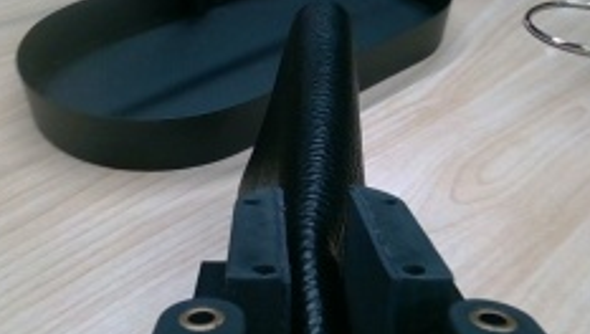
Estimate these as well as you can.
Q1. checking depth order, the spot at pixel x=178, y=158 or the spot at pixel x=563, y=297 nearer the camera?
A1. The spot at pixel x=563, y=297

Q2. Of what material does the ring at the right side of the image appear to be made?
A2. The ring appears to be made of shiny metal.

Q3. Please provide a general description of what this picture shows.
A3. A dark gripper is positioned around a black, textured item with a stitched seam, with a dark oval tray and part of a silver ring resting on a pale wood-grain surface beyond it.

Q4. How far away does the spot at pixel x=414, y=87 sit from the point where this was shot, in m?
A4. 0.339 metres

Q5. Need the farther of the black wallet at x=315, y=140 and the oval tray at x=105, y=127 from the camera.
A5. The oval tray

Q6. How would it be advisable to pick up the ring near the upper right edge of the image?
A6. Pinch its rim gently.

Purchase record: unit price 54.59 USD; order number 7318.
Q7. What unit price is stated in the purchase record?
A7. The stated unit price is 54.59 USD.

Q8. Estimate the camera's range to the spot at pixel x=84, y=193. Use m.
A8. 0.251 metres

